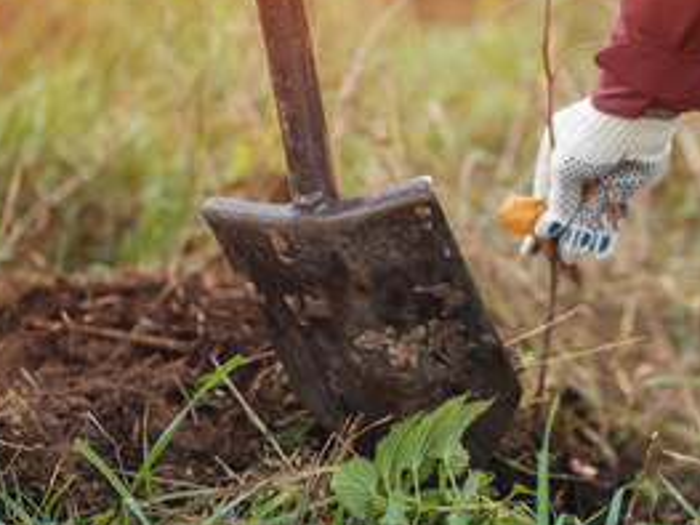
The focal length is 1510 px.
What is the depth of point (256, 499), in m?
1.247
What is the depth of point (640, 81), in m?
1.210
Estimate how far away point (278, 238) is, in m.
1.249
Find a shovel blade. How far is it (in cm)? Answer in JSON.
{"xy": [371, 310], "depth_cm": 124.9}
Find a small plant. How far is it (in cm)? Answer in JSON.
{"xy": [419, 505], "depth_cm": 117.1}
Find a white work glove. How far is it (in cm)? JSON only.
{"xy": [602, 169], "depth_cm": 127.2}
